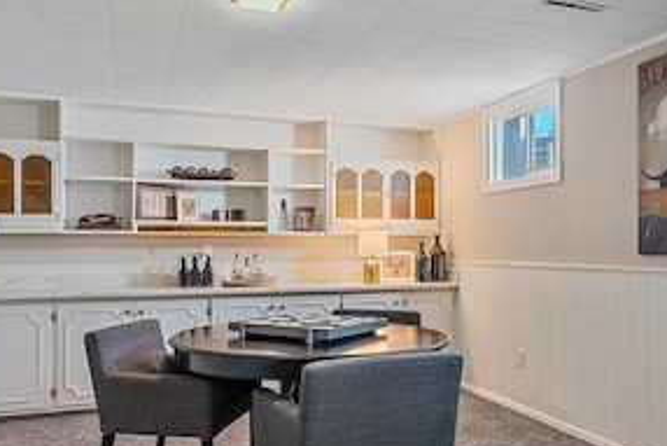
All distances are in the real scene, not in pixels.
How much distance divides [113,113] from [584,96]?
349 centimetres

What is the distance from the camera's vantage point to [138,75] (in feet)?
14.8

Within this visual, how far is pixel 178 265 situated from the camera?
5.52m

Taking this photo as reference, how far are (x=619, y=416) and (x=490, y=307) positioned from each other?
4.96 feet

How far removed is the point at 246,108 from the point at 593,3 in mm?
2997

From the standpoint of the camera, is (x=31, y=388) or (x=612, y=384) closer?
(x=612, y=384)

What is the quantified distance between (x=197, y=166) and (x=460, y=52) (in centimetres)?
254

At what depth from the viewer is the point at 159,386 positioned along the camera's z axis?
2.67 m

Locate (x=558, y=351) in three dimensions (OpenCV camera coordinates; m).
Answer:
(1.45, 0.82, 4.18)

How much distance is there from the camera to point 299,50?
3.88 meters

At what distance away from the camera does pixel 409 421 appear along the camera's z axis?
7.11 ft

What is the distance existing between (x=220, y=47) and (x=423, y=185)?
2.57 metres

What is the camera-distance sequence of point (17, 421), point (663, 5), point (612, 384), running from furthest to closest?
point (17, 421) → point (612, 384) → point (663, 5)

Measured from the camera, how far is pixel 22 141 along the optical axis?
5.02 meters

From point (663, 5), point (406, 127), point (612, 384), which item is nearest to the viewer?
point (663, 5)

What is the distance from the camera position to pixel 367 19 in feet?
11.1

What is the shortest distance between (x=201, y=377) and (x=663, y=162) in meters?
2.53

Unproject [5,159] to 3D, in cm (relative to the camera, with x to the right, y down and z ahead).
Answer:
(-229, -43, 499)

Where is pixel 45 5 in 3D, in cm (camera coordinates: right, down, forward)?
(-130, -98, 326)

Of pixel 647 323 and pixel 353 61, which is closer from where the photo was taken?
pixel 647 323

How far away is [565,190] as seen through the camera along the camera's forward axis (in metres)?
4.23

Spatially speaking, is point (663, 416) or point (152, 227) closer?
point (663, 416)

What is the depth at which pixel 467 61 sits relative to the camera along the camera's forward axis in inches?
159
